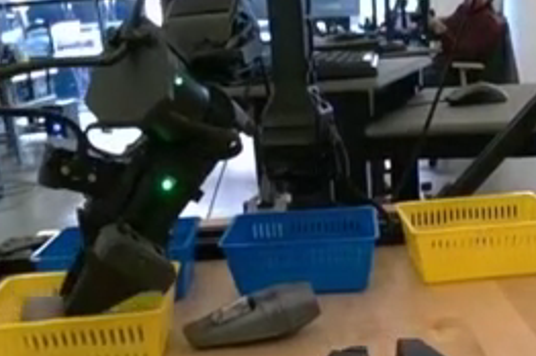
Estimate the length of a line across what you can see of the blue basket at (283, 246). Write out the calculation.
True span ~ 13.9 cm
Opposite edges: (224, 252), (373, 249)
Apparent span = sqrt((373 - 224)**2 + (252 - 249)**2) = 149 px
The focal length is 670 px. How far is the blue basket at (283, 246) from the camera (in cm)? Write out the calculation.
Distance from the camera = focal length * true span / apparent span = 670 * 13.9 / 149 = 62.5 cm
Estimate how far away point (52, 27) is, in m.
4.218
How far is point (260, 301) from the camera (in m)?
0.548
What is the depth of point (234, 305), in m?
0.548
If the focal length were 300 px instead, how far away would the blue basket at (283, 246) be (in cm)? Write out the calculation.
Distance from the camera = focal length * true span / apparent span = 300 * 13.9 / 149 = 28.0 cm
